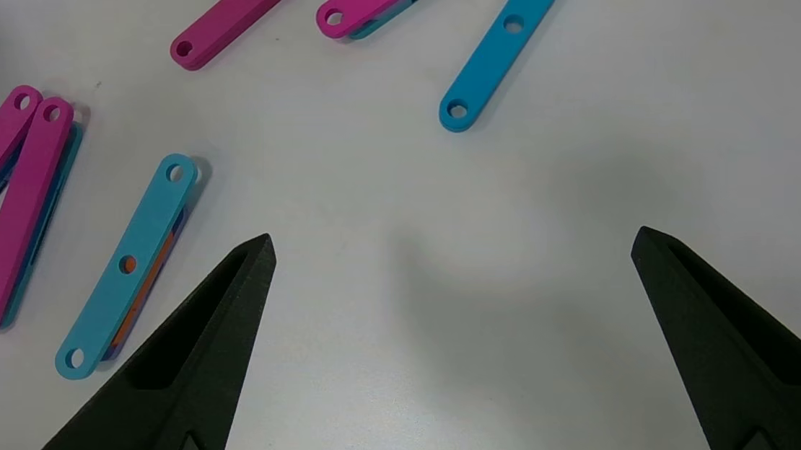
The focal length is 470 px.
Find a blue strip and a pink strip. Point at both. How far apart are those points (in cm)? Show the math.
Blue strip: pixel (489, 63), depth ≈ 22.2 cm
Pink strip: pixel (47, 138), depth ≈ 24.2 cm
Gap in the image plane ≈ 22.9 cm
Depth gap = 24.2 − 22.2 = 2.0 cm
Straight-line distance = √(gap in the image plane² + depth gap²) = √(22.9² + 2.0²) = 23.0 cm
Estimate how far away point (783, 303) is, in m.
0.196
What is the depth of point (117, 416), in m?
0.070
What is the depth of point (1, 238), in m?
0.237
